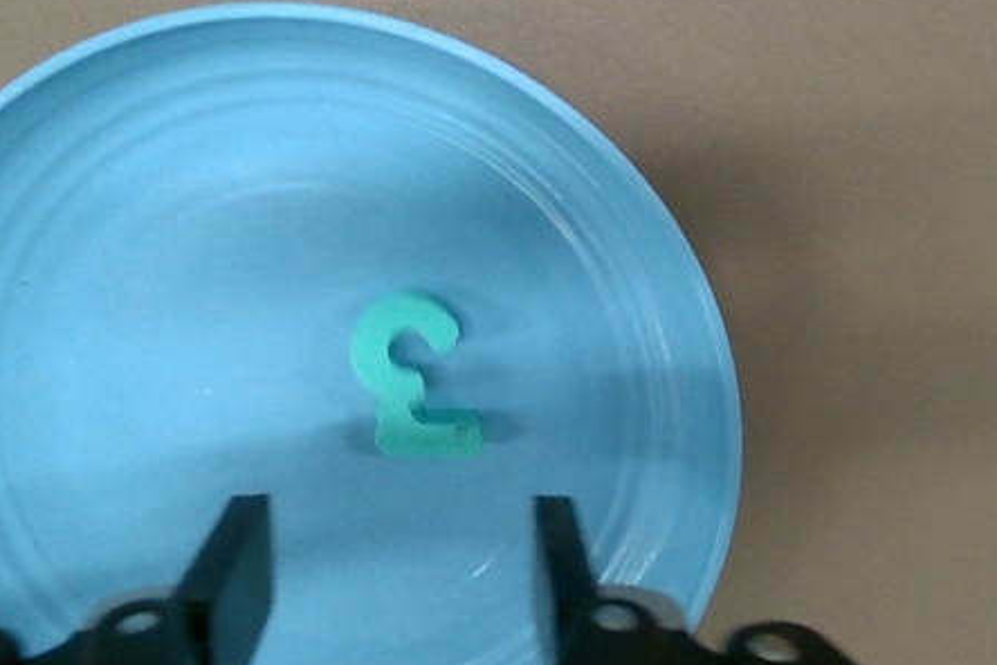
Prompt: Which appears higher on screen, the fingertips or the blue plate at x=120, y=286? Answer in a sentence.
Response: The blue plate at x=120, y=286 is higher in the shot.

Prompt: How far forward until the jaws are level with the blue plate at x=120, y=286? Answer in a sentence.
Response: Only counting the approach direction, the blue plate is forward of the fingertip plane by 4.6 cm.

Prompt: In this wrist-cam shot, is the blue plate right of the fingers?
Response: no

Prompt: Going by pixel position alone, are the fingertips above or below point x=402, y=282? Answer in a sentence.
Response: The fingertips appear below point x=402, y=282 in the image.

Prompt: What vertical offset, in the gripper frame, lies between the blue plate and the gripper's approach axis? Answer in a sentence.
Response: In the end effector frame, the vertical misalignment between the approach axis and the blue plate is 4.1 cm up.

